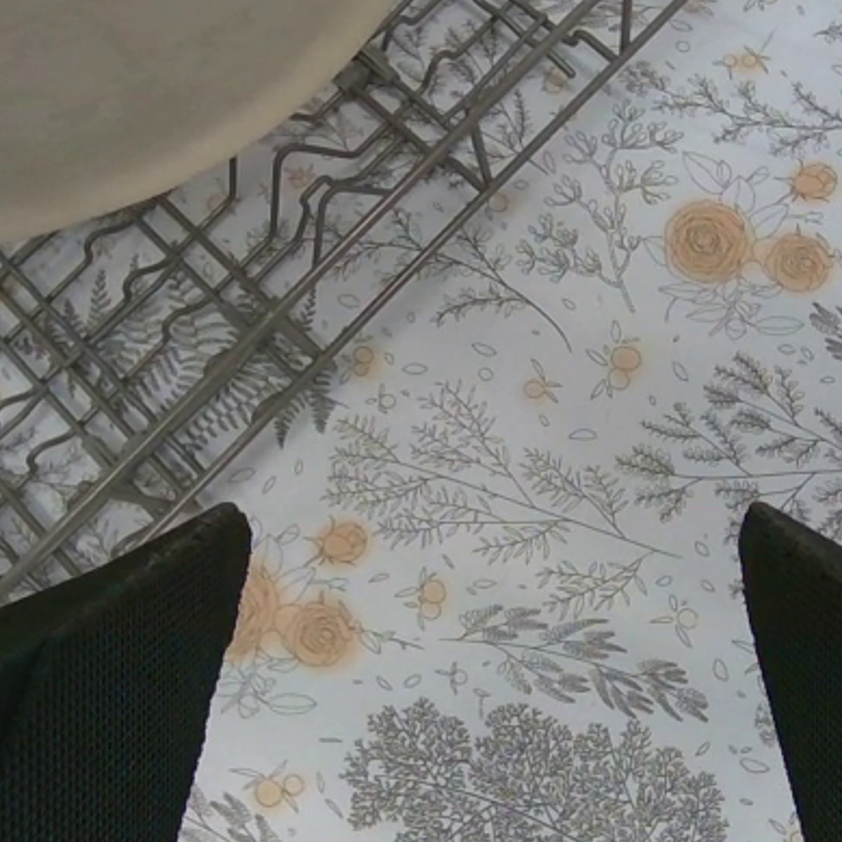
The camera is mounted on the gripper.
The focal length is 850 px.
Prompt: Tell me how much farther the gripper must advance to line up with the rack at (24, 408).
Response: Approx. 6.4 in

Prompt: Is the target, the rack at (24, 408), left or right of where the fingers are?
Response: Left

